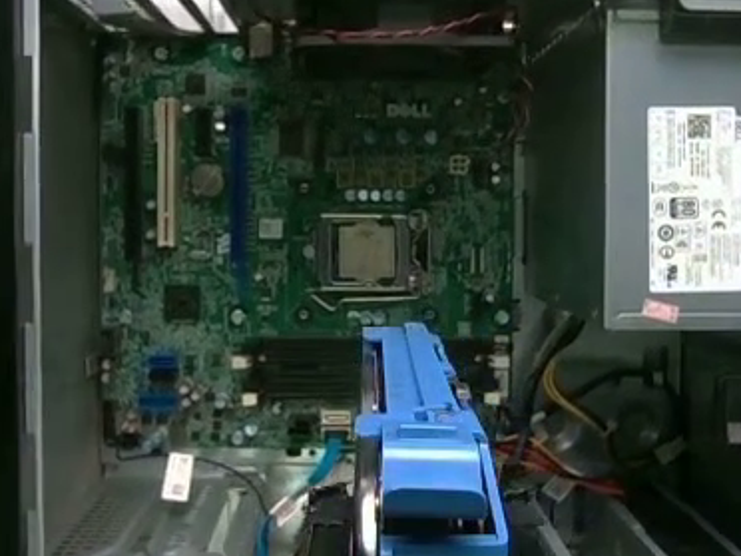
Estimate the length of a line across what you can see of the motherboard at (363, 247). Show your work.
Physical size ~ 24.8 cm
Edges: (101, 237), (515, 253)
Apparent size = sqrt((515 - 101)**2 + (253 - 237)**2) = 414 px
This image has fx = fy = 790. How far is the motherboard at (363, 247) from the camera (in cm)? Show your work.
Depth = focal length * physical size / apparent size = 790 * 24.8 / 414 = 47.3 cm
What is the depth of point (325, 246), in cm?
46.7
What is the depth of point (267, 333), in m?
0.471
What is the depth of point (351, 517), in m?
0.139
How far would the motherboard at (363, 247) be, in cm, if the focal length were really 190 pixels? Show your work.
Depth = focal length * physical size / apparent size = 190 * 24.8 / 414 = 11.4 cm
